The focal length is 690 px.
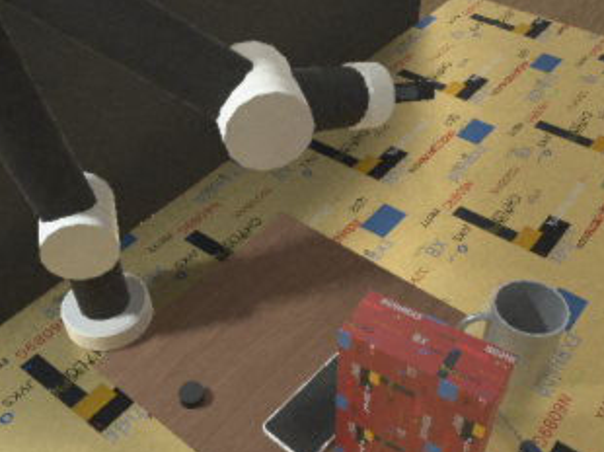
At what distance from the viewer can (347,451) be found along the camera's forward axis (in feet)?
2.428

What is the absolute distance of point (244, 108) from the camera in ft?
1.992

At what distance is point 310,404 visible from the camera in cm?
79.6

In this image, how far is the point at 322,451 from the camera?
75.6 centimetres

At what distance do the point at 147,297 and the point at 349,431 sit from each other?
331 millimetres

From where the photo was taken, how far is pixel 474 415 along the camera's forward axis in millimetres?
573

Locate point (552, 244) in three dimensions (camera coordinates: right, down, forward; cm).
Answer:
(36.3, 2.8, 99.5)

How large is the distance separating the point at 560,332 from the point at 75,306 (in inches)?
23.18

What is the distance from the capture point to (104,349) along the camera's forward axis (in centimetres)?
86.2

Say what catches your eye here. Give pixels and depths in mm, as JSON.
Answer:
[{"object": "box", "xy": [417, 400], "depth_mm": 606}, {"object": "mug", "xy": [528, 316], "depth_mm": 849}]

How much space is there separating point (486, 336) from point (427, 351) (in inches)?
9.96

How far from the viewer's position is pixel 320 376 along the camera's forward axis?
824 millimetres

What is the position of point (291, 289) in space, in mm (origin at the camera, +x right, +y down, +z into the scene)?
(-15, 88, 939)

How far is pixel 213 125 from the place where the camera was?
1.250 m
